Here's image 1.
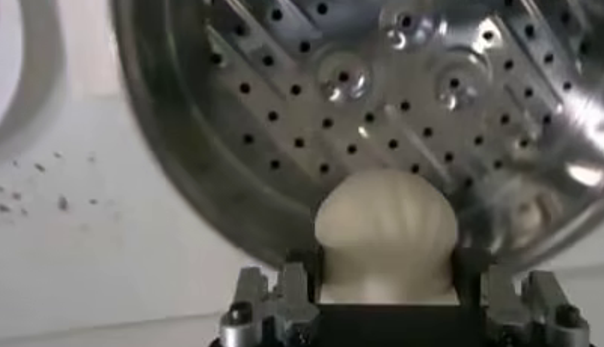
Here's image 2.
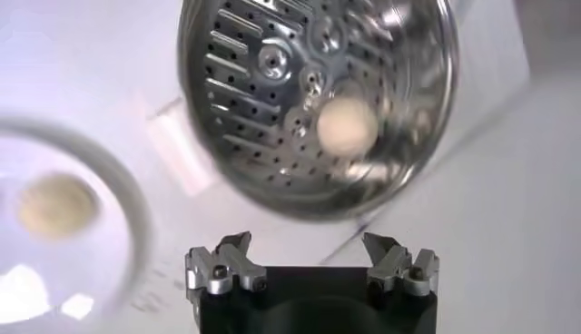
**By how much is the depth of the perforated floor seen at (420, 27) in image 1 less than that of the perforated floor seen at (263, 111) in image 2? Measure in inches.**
2.6 inches

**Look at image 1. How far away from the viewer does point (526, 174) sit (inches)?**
12.0 inches

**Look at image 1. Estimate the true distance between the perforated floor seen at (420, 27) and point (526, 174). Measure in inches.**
4.6 inches

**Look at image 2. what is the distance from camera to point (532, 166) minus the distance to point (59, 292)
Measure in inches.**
13.0 inches

